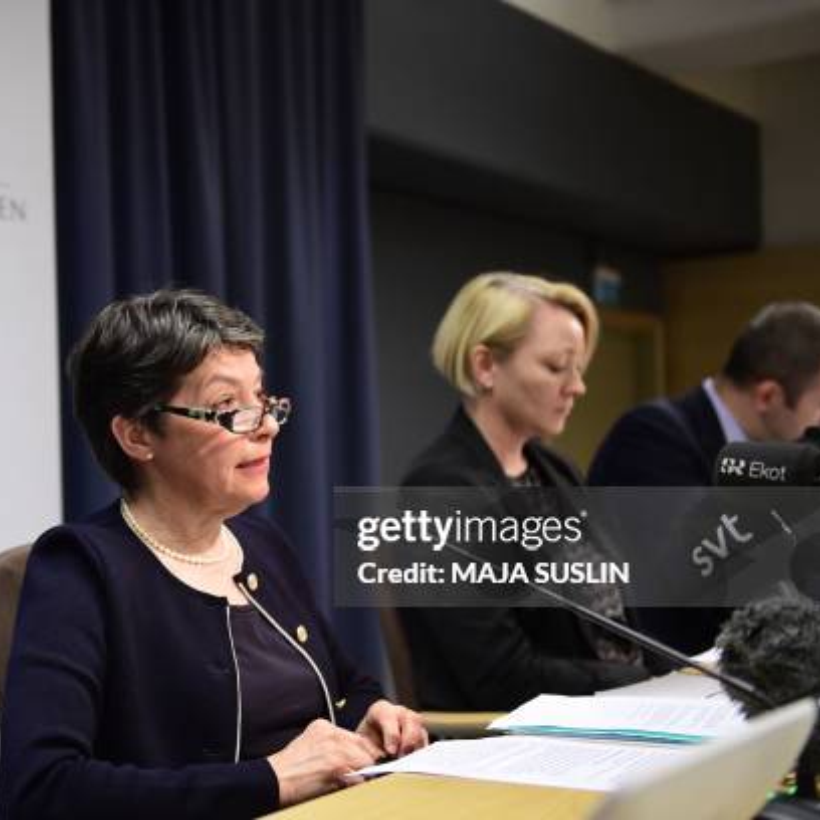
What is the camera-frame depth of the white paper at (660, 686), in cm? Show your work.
Edge pixels: (595, 694), (727, 695)
Physical span parallel to the image plane: about 19.3 cm
Span in the image = sqrt((727 - 595)^2 + (695 - 694)^2) = 132 px
Focal length: about 1300 px
Distance from the camera = focal length * physical span / span in the image = 1300 * 19.3 / 132 = 190.1 cm
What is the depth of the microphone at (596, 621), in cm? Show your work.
Edge pixels: (448, 545), (775, 705)
Physical span parallel to the image plane: about 35.6 cm
Span in the image = sqrt((775 - 448)^2 + (705 - 545)^2) = 364 px
Distance from the camera = focal length * physical span / span in the image = 1300 * 35.6 / 364 = 127.1 cm
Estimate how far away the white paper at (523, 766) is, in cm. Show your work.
Edge pixels: (362, 772), (683, 748)
Physical span parallel to the image plane: about 35.8 cm
Span in the image = sqrt((683 - 362)^2 + (772 - 748)^2) = 322 px
Distance from the camera = focal length * physical span / span in the image = 1300 * 35.8 / 322 = 144.5 cm
